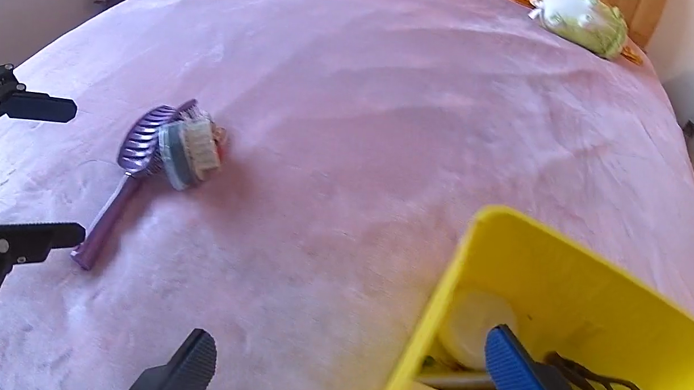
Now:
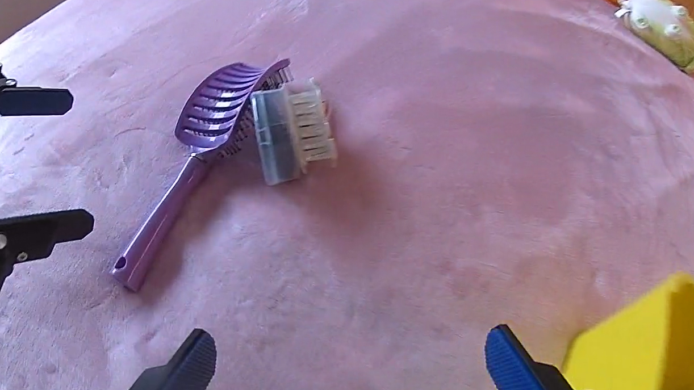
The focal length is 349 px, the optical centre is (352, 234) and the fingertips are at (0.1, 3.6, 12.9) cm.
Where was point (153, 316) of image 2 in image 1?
[98, 283]
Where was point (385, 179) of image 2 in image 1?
[259, 177]
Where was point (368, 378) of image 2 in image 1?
[236, 313]
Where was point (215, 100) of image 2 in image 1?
[143, 135]
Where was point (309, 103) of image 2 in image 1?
[202, 129]
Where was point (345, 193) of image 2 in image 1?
[228, 189]
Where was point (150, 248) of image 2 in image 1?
[98, 240]
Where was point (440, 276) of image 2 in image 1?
[295, 241]
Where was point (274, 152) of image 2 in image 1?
[174, 165]
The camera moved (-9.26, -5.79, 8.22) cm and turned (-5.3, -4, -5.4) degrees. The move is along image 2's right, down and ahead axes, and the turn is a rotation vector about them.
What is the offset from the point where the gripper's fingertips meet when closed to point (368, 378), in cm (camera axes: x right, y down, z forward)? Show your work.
Same point in image 1: (236, 313)
Lens distortion: too large to triangulate
Estimated depth: about 20.4 cm
Right of the camera: about 1.0 cm
Down from the camera: about 9.0 cm
Offset = (right, down, depth) - fingertips = (1.0, 9.0, 20.4) - (0.1, 3.6, 12.9) = (0.9, 5.4, 7.5) cm
Between the fingers? no
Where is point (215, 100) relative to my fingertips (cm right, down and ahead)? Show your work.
Same point in image 1: (143, 135)
Lens distortion: too large to triangulate
Estimated depth: about 27.2 cm
Right of the camera: about -12.0 cm
Down from the camera: about -11.7 cm
Offset = (right, down, depth) - fingertips = (-12.0, -11.7, 27.2) - (0.1, 3.6, 12.9) = (-12.1, -15.3, 14.3) cm
Between the fingers? no
